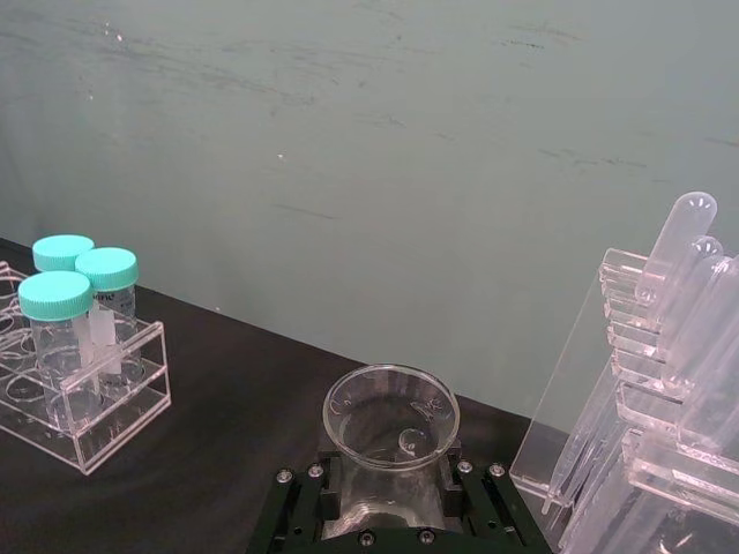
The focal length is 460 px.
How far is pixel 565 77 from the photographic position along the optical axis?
57.4 cm

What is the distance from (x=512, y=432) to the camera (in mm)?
366

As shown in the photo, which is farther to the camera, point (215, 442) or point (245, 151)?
point (245, 151)

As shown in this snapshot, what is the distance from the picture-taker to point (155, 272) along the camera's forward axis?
99.6cm

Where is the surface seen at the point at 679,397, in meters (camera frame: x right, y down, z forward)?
(0.100, 0.038, 0.144)

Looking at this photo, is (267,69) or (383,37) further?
(267,69)

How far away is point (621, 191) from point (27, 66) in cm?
106.7

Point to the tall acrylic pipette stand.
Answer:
(658, 394)

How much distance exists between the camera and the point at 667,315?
0.587 feet

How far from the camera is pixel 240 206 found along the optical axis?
839 mm

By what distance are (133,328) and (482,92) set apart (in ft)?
1.733

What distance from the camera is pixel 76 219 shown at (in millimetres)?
1007

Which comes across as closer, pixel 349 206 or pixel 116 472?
pixel 116 472

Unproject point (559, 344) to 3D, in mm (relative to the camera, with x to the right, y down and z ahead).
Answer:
(318, 110, 752)

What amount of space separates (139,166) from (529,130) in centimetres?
71.3

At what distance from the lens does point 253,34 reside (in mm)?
692

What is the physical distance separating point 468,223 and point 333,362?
384 mm

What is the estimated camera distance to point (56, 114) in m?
0.892
